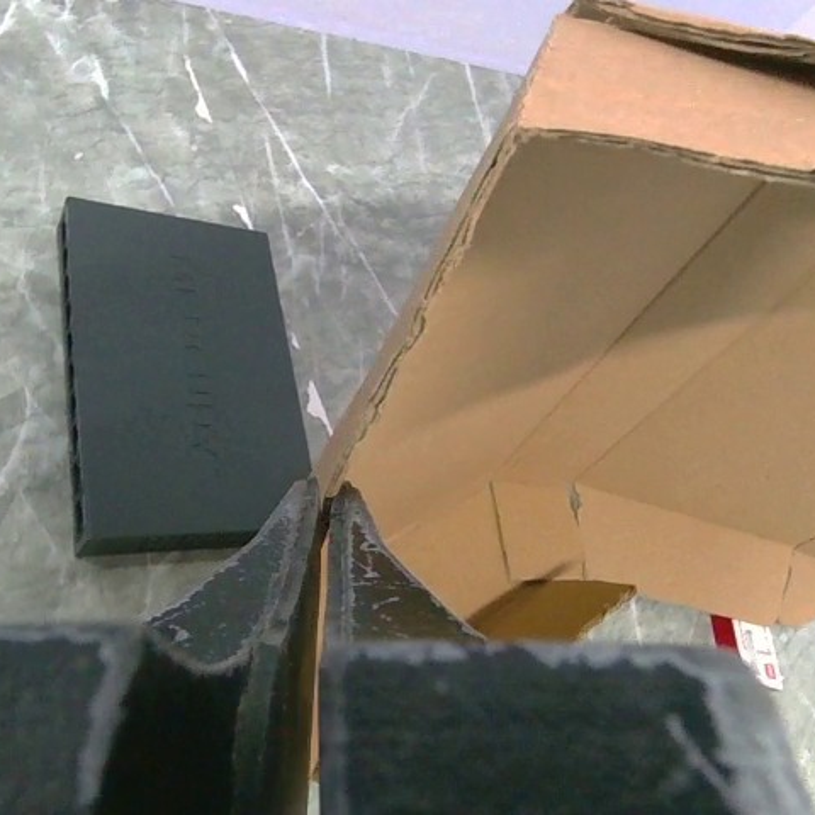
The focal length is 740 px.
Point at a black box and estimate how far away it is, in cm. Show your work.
Position in the image: (189, 437)
Edges: (69, 378), (291, 366)
Apparent size = sqrt((291 - 69)^2 + (378 - 366)^2) = 222 px
Real size ≈ 10.0 cm
Depth = focal length * real size / apparent size = 740 * 10.0 / 222 = 33.3 cm
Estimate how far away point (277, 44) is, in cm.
49.7
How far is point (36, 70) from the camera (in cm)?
38.0
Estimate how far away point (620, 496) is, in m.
0.425
